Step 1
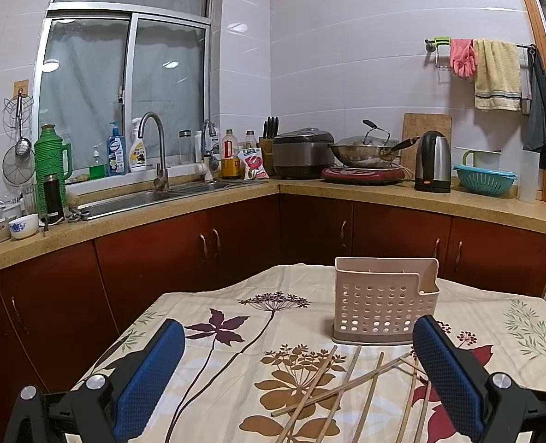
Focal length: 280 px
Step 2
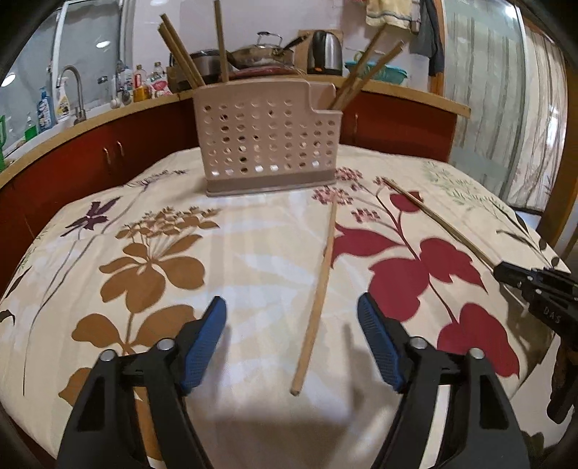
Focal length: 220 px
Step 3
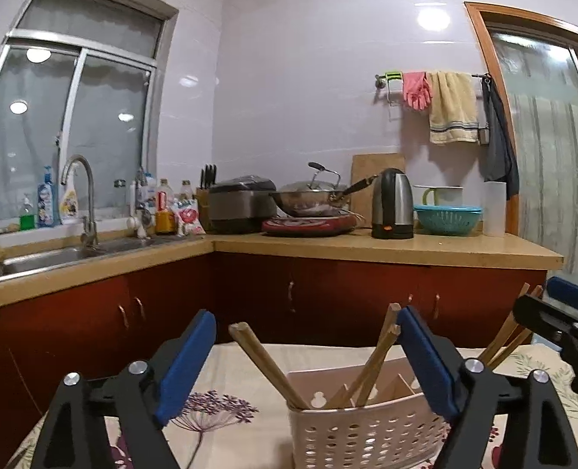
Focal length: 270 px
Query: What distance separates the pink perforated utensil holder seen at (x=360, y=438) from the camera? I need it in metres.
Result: 0.183 m
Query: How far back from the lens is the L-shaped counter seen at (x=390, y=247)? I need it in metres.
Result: 0.661 m
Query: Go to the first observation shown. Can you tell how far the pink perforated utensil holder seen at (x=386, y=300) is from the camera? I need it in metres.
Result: 0.420 m
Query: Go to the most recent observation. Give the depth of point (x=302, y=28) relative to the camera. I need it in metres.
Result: 1.255 m
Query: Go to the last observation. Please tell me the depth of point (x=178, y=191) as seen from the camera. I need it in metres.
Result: 1.224 m
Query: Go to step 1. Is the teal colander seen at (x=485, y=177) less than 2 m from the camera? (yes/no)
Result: Yes
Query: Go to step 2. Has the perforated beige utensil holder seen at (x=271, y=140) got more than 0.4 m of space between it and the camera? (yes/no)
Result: No
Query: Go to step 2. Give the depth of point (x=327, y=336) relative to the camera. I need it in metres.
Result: 0.131 m
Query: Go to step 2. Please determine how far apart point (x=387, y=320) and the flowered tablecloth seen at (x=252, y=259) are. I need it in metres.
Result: 0.126 m
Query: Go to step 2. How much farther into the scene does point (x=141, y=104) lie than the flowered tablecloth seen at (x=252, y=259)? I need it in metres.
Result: 0.392 m
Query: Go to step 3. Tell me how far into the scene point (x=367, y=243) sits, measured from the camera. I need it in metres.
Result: 0.746 m
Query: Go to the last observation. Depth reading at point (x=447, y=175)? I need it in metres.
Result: 1.014 m
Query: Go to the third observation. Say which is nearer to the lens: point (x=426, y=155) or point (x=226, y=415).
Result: Point (x=226, y=415)
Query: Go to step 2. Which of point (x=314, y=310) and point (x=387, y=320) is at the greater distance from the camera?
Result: Point (x=314, y=310)
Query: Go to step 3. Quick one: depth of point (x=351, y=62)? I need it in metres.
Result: 1.154 m
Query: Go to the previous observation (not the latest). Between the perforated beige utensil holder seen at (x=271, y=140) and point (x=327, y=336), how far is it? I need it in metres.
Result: 0.220 m
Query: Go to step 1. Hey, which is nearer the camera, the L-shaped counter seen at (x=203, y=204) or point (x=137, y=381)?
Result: Point (x=137, y=381)
